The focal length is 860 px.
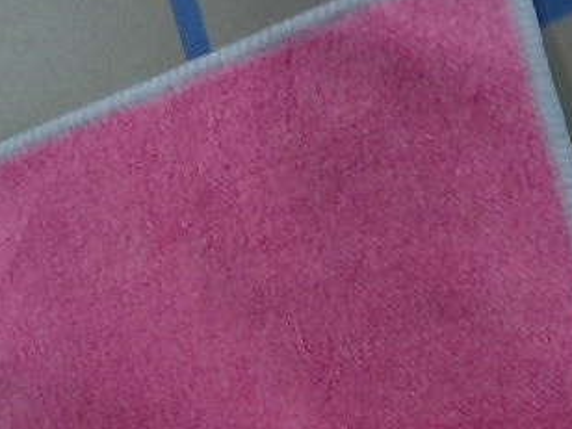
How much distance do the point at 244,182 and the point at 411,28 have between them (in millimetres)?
72

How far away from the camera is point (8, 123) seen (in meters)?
0.329

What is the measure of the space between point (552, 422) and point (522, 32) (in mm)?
102

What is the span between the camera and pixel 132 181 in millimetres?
294

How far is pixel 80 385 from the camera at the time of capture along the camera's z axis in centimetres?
30.9

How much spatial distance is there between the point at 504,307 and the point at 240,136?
3.86 inches

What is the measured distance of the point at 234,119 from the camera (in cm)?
27.0

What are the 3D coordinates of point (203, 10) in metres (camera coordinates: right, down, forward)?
(-0.026, -0.066, 0.279)

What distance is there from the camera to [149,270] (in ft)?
0.954

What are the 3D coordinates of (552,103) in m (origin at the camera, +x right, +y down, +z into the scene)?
(0.069, -0.029, 0.217)

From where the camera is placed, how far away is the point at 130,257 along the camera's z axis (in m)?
0.295

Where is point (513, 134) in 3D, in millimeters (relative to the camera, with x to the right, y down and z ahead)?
(59, -21, 220)

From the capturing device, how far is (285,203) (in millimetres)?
261

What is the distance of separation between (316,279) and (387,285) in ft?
0.078

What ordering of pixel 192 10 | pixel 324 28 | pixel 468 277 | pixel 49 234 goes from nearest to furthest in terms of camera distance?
pixel 468 277
pixel 324 28
pixel 192 10
pixel 49 234

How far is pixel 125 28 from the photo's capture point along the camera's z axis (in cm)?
29.6

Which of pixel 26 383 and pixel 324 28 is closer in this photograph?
pixel 324 28

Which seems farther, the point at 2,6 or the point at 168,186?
the point at 2,6

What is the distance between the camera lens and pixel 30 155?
1.049 feet

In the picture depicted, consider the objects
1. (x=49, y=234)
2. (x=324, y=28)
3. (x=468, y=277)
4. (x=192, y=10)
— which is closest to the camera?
(x=468, y=277)

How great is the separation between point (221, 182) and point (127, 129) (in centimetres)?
4.4

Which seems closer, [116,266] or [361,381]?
[361,381]

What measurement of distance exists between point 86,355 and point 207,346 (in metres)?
0.054
